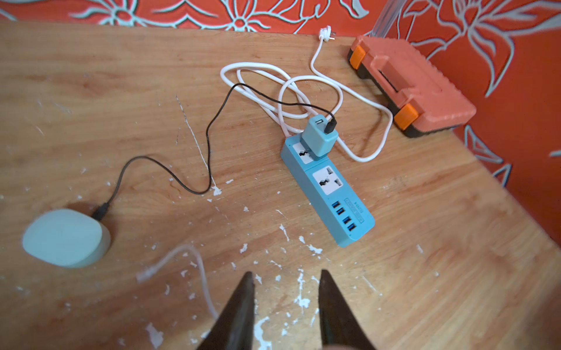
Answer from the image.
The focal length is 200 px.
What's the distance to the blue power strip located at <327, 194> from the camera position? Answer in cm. Maybe 25.8 cm.
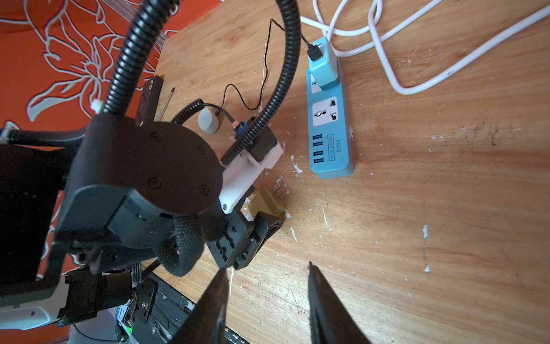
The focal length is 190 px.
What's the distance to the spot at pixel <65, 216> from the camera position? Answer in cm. Maybe 9.1 cm.
